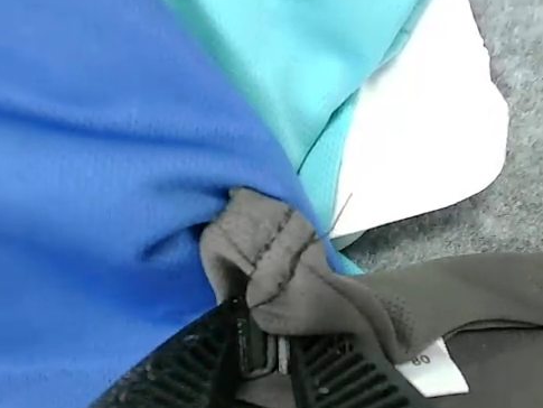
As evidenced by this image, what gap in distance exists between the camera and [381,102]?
0.125 metres

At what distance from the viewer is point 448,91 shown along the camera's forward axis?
0.410 feet

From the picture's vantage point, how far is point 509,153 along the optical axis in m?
0.143

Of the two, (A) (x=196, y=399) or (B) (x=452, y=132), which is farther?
(B) (x=452, y=132)

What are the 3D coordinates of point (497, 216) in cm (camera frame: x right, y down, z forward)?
(6.5, 0.4, 14.6)

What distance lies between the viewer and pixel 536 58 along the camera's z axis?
0.459ft

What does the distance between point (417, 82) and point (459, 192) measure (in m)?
0.029

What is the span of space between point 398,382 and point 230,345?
0.121 ft

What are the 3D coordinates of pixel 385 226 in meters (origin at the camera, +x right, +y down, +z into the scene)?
(0.033, 0.007, 0.146)

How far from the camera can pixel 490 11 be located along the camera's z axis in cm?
13.8

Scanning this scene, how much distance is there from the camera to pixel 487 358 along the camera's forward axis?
13.8 centimetres

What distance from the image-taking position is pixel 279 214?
0.379 ft

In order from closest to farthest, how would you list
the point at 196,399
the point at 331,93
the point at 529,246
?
the point at 196,399, the point at 331,93, the point at 529,246

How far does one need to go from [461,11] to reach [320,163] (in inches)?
2.02

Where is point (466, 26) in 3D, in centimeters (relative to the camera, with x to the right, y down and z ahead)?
(4.8, -4.4, 12.6)

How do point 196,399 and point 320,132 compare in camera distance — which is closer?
point 196,399

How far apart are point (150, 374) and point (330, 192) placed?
57 millimetres

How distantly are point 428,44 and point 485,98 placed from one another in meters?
0.019

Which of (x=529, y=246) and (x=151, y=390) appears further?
(x=529, y=246)

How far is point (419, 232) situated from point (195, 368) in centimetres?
7.8

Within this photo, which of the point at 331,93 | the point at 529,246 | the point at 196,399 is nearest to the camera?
the point at 196,399

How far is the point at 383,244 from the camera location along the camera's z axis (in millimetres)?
147

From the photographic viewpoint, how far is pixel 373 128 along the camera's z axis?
0.124 m
